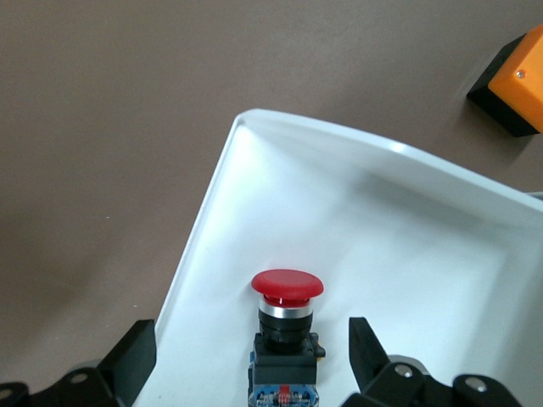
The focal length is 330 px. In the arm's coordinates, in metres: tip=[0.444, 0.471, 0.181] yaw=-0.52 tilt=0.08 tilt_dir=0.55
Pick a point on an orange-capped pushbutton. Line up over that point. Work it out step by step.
Orange-capped pushbutton: at (517, 84)
Where the gripper would land: (252, 301)
Offset right in the picture ≈ 0.240 m
Offset up in the picture ≈ 0.160 m
Picture right, in the arm's axes = (cos(yaw), sin(yaw)) = (cos(-0.52), sin(-0.52)) = (0.868, -0.497)
Picture up, in the arm's axes = (-sin(yaw), cos(yaw)) = (0.497, 0.868)
Move = offset right × picture right + offset up × picture up = 0.240 × (0.868, -0.497) + 0.160 × (0.497, 0.868) = (0.288, 0.020) m
Target = tip + move = (0.444, 0.471) + (0.288, 0.020) = (0.732, 0.491) m
Distance to move = √(0.288² + 0.020²) = 0.289 m
Already lined up (within 0.02 m)? 0.289 ≥ 0.02, so no
